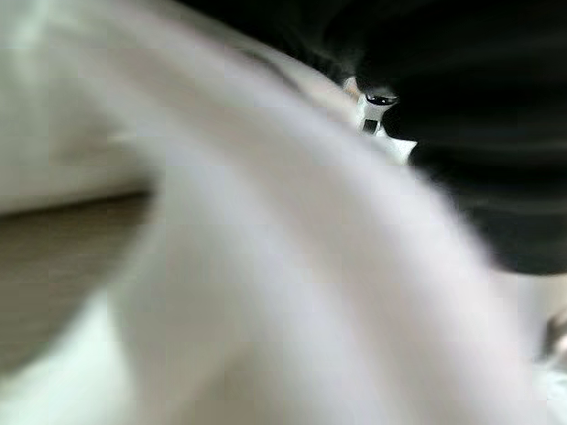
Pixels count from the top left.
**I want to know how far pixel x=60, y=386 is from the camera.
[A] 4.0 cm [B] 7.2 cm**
[B]

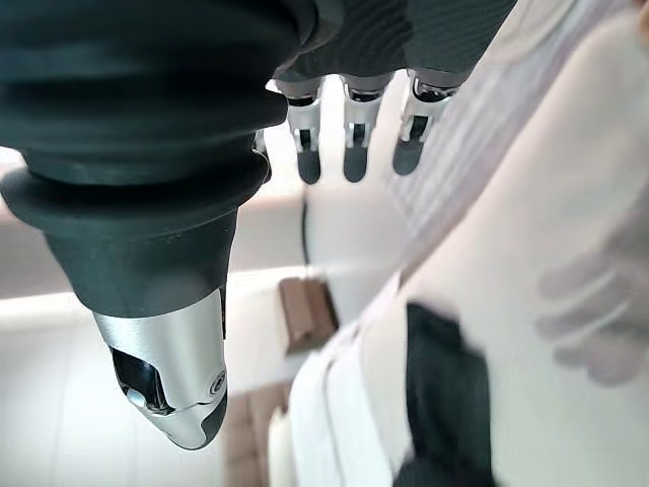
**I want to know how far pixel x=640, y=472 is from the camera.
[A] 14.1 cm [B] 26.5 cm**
[B]

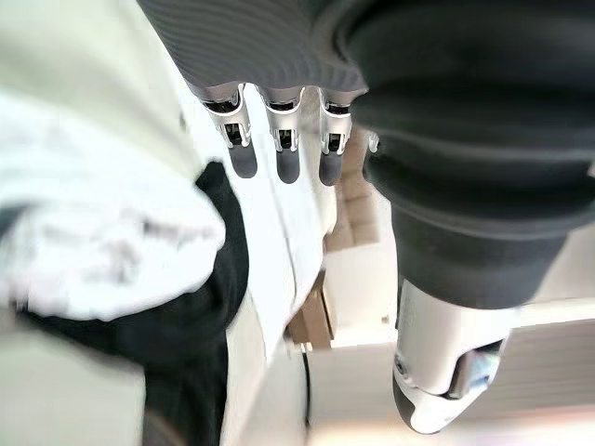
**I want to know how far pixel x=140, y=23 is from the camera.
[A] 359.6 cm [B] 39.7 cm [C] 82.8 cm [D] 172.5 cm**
[B]

